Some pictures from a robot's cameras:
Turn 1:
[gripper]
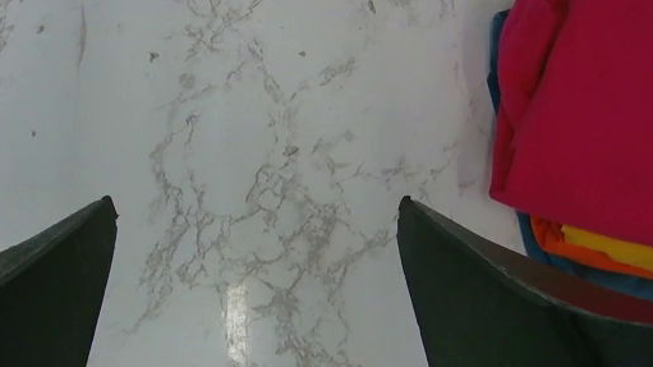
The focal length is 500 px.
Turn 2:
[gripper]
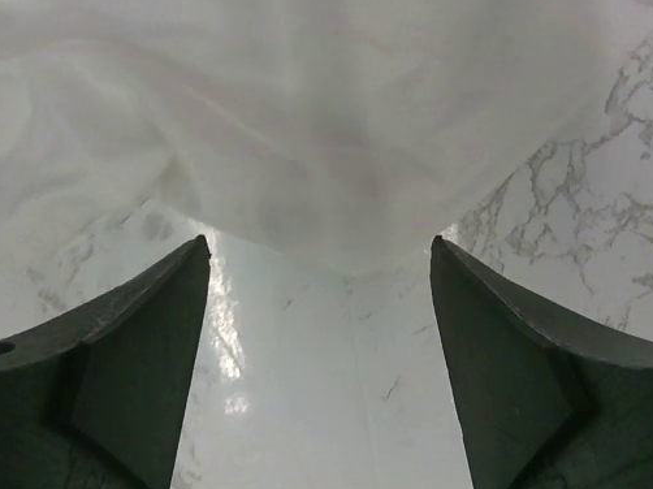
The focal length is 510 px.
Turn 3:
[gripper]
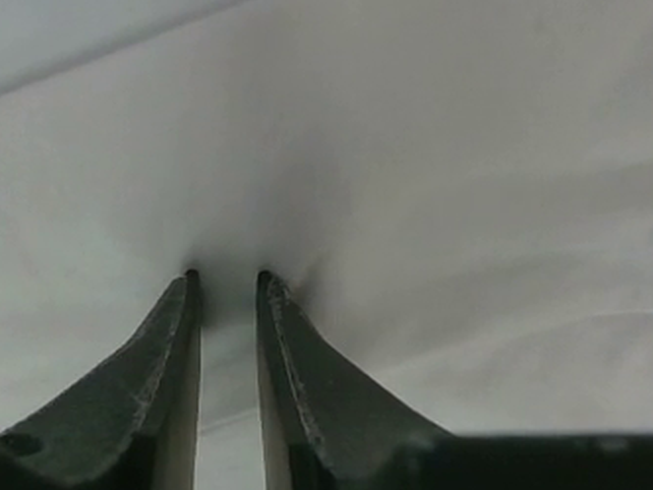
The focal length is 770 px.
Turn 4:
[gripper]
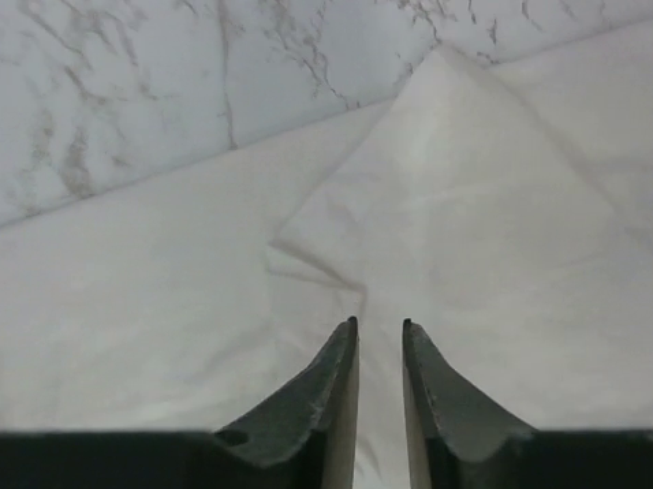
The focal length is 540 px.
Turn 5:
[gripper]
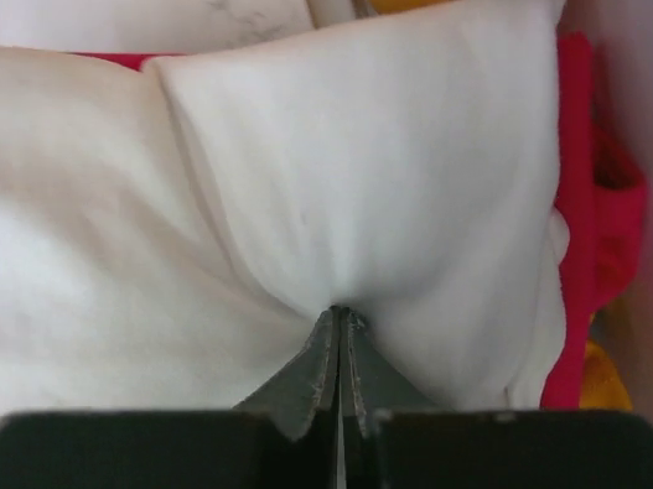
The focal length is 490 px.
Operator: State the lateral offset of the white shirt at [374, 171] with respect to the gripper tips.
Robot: Right: 0.010 meters
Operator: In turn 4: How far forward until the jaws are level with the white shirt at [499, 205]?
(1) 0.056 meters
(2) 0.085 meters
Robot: 2
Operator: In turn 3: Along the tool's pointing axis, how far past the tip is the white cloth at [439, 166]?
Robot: 0.015 meters
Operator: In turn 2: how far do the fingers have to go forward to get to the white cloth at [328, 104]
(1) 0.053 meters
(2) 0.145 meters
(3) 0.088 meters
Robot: 3
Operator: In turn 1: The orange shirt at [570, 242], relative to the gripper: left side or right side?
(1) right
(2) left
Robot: 1
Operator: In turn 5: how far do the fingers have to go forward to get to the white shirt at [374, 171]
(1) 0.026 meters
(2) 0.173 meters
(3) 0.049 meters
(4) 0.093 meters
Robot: 1
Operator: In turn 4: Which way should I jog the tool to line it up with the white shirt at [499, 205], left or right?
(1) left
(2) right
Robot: 2
